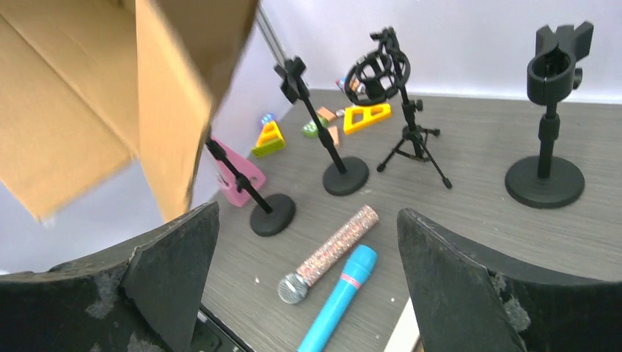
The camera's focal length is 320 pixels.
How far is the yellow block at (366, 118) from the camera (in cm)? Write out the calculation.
Real size ≈ 11.9 cm
Opposite edges: (344, 121), (389, 116)
Size in pixels = √((389 − 344)² + (121 − 116)²) = 45 px
Distance from the camera = focal length × real size / size in pixels = 320 × 11.9 / 45 = 84.6 cm
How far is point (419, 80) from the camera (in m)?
0.819
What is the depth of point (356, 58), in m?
0.888
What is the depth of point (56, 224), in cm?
70.2
